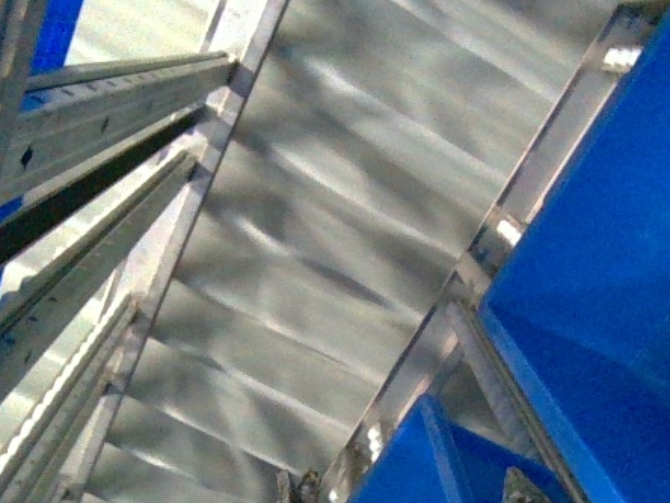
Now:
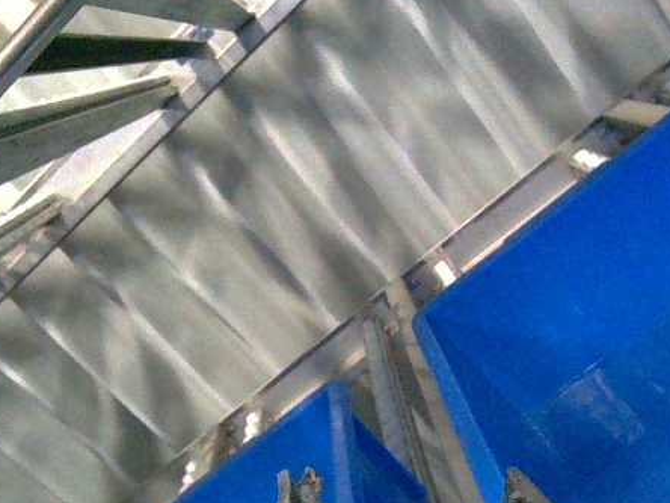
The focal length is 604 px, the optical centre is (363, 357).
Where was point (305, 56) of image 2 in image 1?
[300, 74]
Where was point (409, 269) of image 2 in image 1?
[473, 239]
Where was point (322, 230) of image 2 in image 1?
[375, 232]
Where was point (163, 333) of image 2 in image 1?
[265, 380]
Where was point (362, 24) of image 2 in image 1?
[341, 21]
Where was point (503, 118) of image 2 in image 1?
[515, 50]
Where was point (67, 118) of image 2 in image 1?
[95, 243]
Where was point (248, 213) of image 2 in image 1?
[301, 242]
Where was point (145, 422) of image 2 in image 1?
[279, 465]
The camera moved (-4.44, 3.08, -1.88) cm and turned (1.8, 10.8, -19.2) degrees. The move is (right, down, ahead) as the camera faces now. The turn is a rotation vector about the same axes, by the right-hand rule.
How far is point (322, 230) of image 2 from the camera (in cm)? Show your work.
Same point in image 1: (375, 232)
Lens distortion: small
Without the rotation = (375, 232) rotated by (-1.8, -10.8, 19.2) degrees = (300, 242)
Parallax in x = 300 - 322 = -22 px
Pixels from centre = 300 - 363 = -63 px
Depth = (focal length * move right - pixels from centre * move ahead) / parallax = (604 * (-4.44) - (-63) * (-1.88)) / (-22) = (-2681.76 - 118.44) / (-22) = -2800.2 / (-22) = 127.3 cm
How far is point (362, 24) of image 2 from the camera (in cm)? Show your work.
Same point in image 1: (341, 21)
Lens distortion: small
Without the rotation = (341, 21) rotated by (-1.8, -10.8, 19.2) degrees = (338, 35)
Parallax in x = 338 - 362 = -24 px
Pixels from centre = 338 - 363 = -25 px
Depth = (focal length * move right - pixels from centre * move ahead) / parallax = (604 * (-4.44) - (-25) * (-1.88)) / (-24) = (-2681.76 - 47) / (-24) = -2728.76 / (-24) = 113.7 cm
